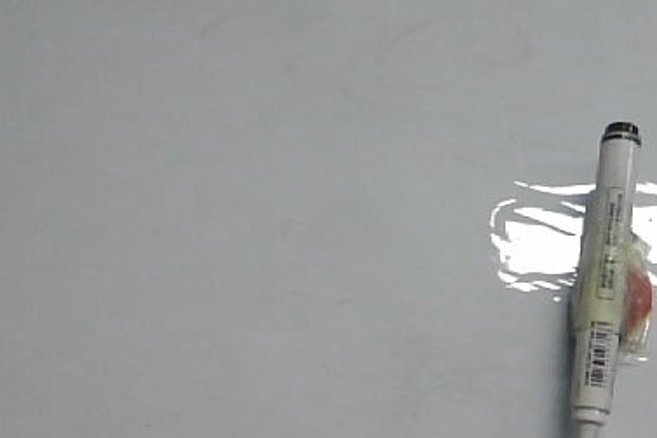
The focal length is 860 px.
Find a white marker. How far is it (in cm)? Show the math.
Pixel: (602, 295)
Opposite edges: (574, 299), (627, 307)
Size in the image = √((627 - 574)² + (307 - 299)²) = 54 px
Real size ≈ 1.9 cm
Distance = focal length · real size / size in the image = 860 · 1.9 / 54 = 30.3 cm
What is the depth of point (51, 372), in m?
0.321
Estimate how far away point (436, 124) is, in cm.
36.0
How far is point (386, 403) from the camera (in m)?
0.316
